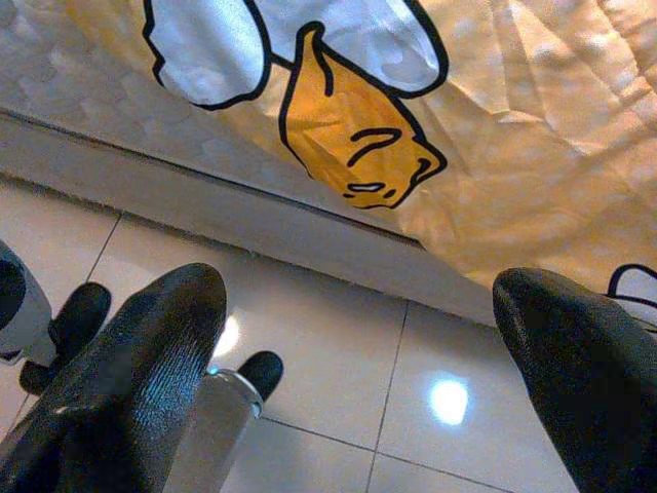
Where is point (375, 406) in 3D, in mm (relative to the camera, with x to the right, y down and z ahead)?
(78, 264, 674)

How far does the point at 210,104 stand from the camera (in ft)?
1.05

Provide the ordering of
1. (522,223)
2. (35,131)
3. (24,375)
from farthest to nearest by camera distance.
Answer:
(24,375)
(35,131)
(522,223)

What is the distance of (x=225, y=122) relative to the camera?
0.34 metres

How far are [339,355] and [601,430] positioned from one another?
644mm

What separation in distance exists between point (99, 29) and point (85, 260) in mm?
520

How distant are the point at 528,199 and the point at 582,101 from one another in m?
0.09

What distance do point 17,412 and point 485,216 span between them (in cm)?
69.5

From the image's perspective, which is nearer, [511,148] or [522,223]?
[511,148]

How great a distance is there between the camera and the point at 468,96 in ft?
0.88

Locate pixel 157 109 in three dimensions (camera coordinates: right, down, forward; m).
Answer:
(-0.166, -0.132, 0.400)

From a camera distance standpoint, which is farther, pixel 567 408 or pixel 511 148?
pixel 511 148

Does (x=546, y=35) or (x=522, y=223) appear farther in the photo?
(x=522, y=223)

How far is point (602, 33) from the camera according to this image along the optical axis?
9.01 inches

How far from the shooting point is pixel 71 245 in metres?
0.70

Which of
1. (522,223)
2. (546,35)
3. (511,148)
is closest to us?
(546,35)

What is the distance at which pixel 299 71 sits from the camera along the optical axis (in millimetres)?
282

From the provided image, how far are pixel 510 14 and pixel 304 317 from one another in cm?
55.6

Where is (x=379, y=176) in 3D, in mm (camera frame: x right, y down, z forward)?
(42, -55, 335)

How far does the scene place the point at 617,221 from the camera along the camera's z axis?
0.31 m

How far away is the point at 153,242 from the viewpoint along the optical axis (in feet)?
2.36

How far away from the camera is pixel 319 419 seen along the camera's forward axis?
0.66m

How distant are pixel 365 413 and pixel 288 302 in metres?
0.22
